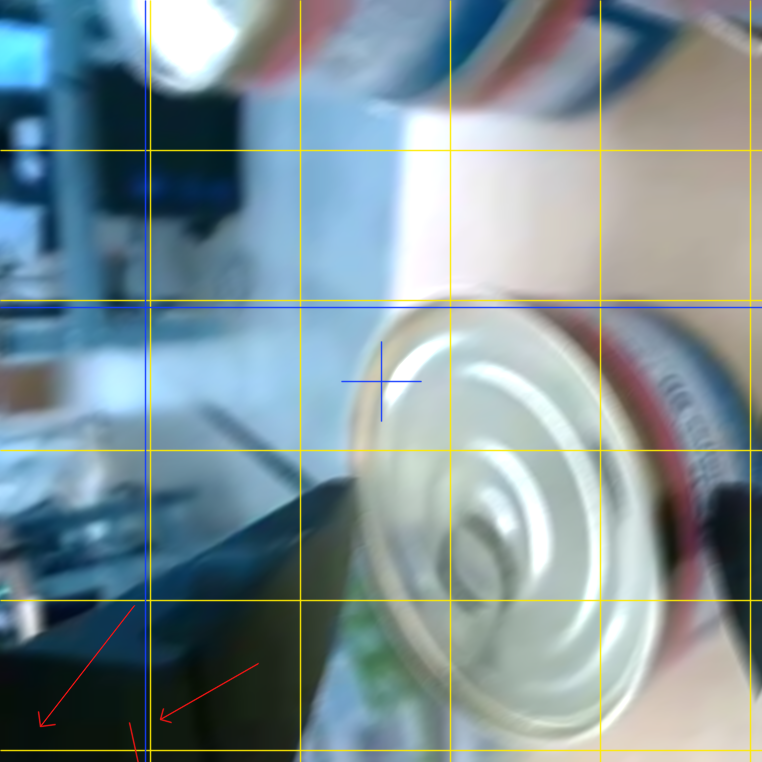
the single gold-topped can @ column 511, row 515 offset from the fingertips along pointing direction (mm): 13
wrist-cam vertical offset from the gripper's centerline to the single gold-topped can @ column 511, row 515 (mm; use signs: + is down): 8
